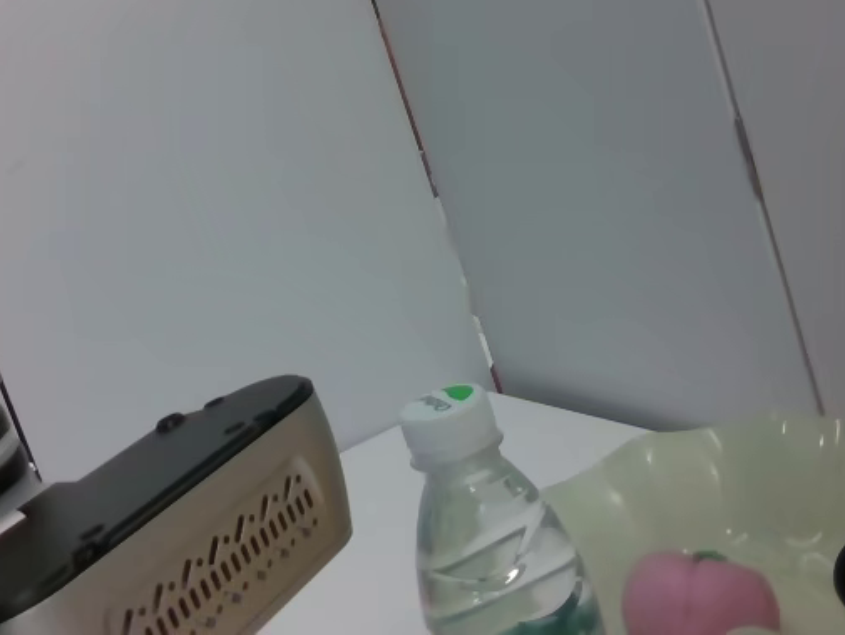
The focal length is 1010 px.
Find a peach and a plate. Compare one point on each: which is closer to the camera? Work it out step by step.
Peach: at (696, 593), depth ≈ 43.2 cm
Plate: at (797, 474), depth ≈ 53.6 cm
Comparison: 43.2 < 53.6
Closer to the camera: peach
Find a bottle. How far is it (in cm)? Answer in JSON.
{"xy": [487, 536], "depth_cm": 34.5}
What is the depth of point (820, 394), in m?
0.585
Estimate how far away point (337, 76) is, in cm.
89.9
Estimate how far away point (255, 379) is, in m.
0.879
